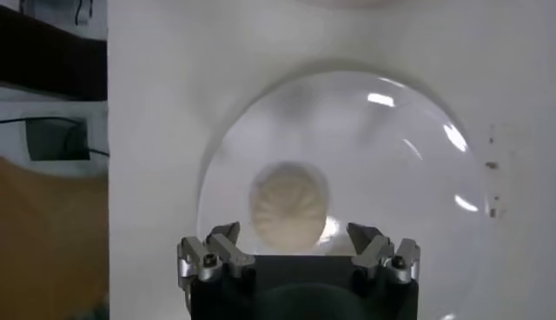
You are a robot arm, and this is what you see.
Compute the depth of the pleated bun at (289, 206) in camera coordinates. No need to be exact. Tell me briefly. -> It's 12 in away.
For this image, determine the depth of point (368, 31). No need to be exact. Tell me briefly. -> 13 in or so.
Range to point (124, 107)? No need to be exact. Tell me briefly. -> The depth is 12 in.
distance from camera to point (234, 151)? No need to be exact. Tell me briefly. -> 12 in or so.
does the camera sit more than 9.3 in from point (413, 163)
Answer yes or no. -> Yes
